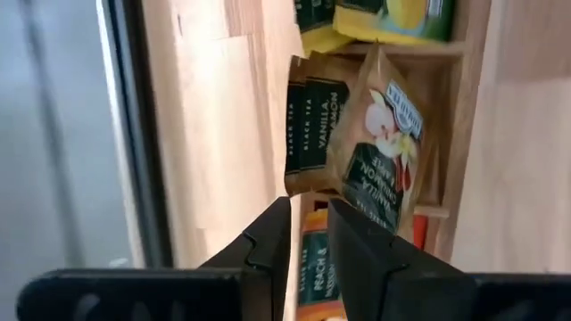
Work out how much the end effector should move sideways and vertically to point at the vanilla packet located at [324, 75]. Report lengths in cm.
Right 0.7 cm / up 4.8 cm
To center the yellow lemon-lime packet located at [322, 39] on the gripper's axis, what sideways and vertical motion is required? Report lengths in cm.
Right 0.6 cm / up 6.3 cm
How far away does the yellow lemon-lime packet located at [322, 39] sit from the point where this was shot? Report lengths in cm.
13.2 cm
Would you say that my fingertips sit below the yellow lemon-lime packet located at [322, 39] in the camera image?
Yes
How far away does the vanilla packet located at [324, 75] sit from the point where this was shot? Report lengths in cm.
13.7 cm
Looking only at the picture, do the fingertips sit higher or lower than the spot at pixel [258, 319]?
Higher
